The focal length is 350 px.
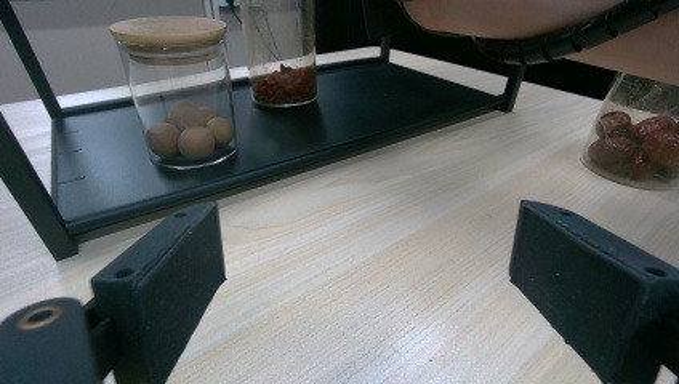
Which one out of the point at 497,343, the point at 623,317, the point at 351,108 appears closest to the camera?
the point at 623,317

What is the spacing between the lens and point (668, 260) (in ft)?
0.602

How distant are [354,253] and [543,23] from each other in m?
0.145

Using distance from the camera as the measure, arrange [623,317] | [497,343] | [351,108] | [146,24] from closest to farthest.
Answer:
[623,317] < [497,343] < [146,24] < [351,108]

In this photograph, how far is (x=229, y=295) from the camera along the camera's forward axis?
161mm

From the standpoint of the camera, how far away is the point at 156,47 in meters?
0.194

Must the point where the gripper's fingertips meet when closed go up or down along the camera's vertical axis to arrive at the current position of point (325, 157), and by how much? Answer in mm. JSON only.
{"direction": "up", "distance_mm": 33}

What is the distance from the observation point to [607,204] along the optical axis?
0.741 feet

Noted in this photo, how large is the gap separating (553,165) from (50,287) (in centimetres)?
32.7

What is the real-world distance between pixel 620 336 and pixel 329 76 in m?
0.410

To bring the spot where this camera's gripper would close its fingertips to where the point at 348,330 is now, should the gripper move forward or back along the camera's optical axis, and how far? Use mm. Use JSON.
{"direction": "forward", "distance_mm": 33}

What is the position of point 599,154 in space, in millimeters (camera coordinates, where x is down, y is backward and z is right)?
(-28, -253, 191)

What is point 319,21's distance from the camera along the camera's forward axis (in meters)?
1.412

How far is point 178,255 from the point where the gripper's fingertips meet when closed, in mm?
59

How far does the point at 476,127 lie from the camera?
32.8 centimetres

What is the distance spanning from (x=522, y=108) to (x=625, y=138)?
5.76 inches

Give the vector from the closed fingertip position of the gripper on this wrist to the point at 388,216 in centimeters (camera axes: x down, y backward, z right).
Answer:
(0.7, -9.9, 2.0)

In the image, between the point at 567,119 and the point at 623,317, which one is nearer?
the point at 623,317

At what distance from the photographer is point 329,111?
33.4 cm

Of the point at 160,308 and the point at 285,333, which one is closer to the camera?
the point at 160,308

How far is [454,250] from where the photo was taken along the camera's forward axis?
188 mm

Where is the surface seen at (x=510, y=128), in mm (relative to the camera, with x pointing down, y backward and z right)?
(-60, -326, 161)

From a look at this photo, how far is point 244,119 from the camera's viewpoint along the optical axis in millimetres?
314

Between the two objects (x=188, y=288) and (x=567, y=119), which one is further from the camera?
(x=567, y=119)

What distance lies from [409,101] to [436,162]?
0.380 ft

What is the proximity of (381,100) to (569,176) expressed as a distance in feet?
0.609

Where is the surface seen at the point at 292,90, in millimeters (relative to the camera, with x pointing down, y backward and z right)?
(-94, -321, -44)
